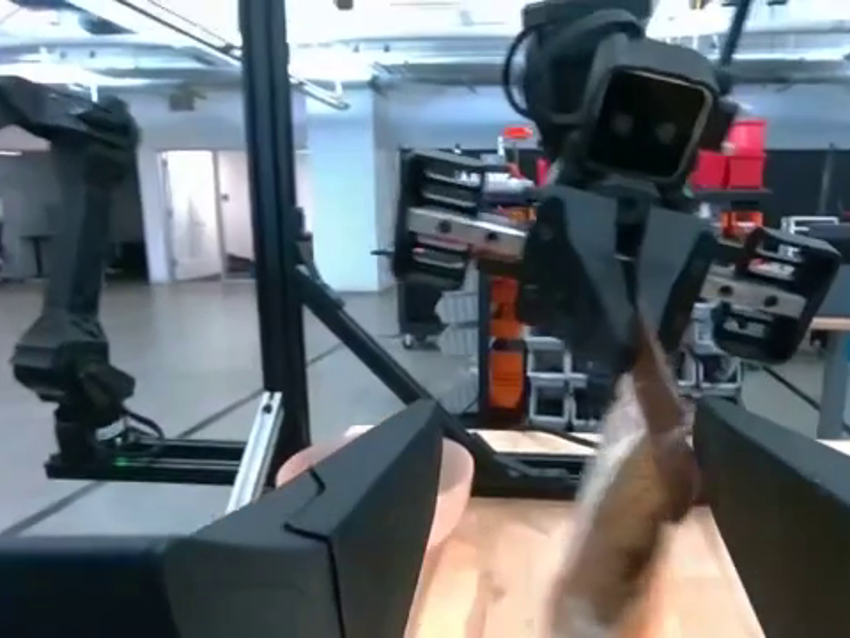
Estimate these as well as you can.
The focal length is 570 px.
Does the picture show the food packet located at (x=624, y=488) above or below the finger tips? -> below
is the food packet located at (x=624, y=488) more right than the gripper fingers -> yes
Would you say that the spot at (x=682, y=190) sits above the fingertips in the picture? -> yes
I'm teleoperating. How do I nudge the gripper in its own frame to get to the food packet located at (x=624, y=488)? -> right: 15 mm / down: 25 mm / forward: 12 mm
